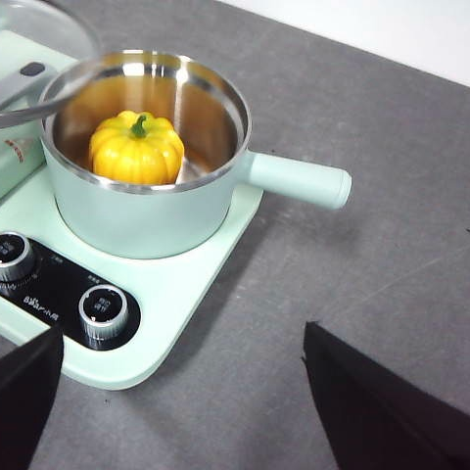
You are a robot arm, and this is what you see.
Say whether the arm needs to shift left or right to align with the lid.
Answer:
left
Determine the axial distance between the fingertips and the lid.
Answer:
381 mm
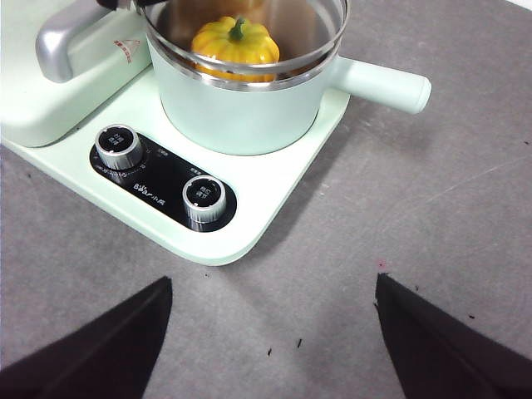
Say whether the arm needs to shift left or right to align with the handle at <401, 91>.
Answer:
right
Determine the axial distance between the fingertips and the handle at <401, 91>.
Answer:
214 mm
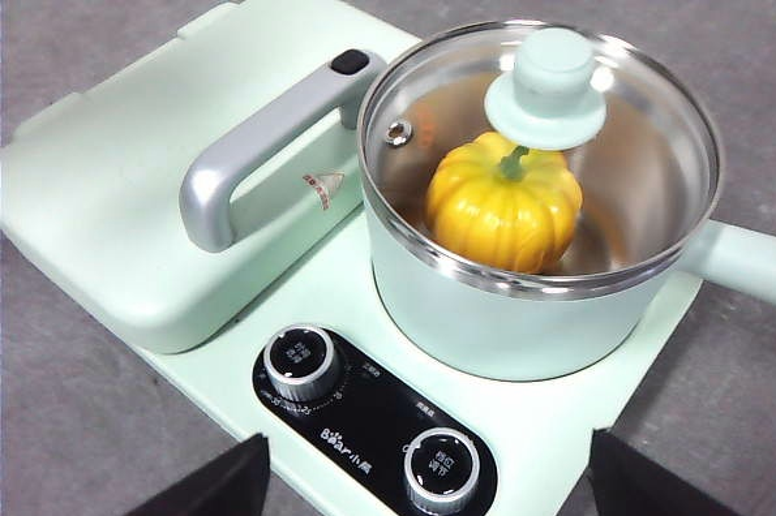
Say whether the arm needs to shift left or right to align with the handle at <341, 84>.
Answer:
left
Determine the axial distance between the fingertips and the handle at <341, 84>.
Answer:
221 mm
